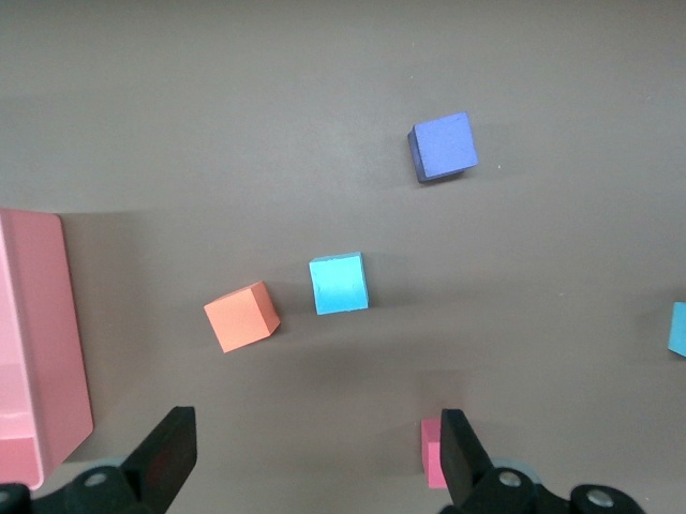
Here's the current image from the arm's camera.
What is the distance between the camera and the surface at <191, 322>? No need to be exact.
21 in
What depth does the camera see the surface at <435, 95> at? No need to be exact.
20 in
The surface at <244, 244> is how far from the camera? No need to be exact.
21 in
